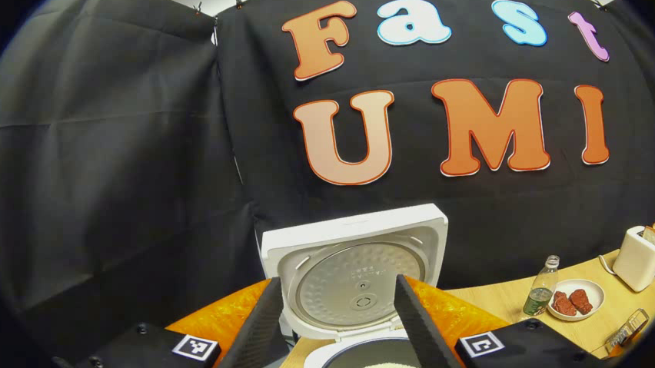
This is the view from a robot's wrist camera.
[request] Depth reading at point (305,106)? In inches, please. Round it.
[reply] 31 inches
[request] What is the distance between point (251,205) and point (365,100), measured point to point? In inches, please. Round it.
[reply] 25 inches
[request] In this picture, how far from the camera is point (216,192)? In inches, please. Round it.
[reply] 32 inches
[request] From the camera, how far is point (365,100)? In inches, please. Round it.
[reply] 28 inches
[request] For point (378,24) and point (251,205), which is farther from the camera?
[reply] Point (251,205)
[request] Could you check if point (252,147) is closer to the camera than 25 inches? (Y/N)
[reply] N
